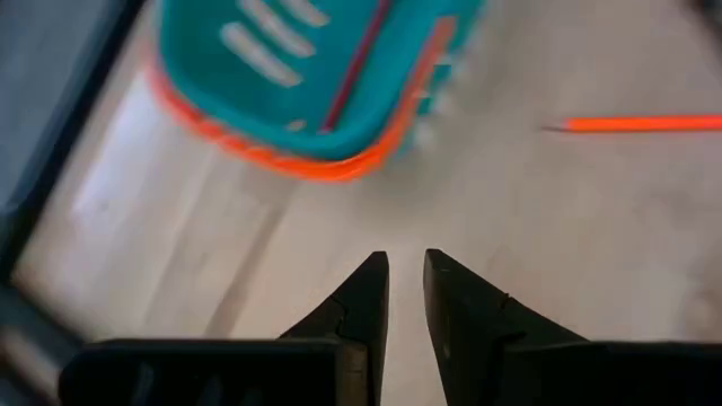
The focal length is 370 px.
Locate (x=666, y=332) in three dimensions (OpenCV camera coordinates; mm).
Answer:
(156, 65, 187)

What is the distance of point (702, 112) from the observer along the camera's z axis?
0.199 m

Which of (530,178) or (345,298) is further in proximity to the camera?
(530,178)

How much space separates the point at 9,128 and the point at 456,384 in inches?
18.64

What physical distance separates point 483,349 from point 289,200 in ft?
0.727

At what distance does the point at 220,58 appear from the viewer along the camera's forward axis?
0.771 ft

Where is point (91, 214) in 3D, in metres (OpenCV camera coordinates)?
(-0.245, 0.007, 0.325)

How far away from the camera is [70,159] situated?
0.347 metres

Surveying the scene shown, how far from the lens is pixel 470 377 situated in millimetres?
68

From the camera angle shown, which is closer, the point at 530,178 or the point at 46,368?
the point at 530,178

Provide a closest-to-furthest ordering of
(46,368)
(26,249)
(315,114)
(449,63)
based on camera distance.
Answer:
(449,63) → (315,114) → (46,368) → (26,249)

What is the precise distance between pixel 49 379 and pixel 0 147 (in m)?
0.226

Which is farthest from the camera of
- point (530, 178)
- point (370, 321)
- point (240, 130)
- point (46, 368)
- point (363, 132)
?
point (46, 368)

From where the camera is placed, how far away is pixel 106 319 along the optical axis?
29.9 centimetres

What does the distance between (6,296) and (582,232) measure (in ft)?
1.487

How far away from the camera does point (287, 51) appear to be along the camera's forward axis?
280mm

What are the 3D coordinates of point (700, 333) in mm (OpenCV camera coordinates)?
(169, 64, 182)

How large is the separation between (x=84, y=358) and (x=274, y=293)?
22.8 cm

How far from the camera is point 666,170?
19.9cm

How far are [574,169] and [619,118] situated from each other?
3.8 centimetres

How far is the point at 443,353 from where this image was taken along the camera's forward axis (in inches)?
3.28

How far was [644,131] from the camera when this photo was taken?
20.6 centimetres

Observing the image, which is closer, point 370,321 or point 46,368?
point 370,321
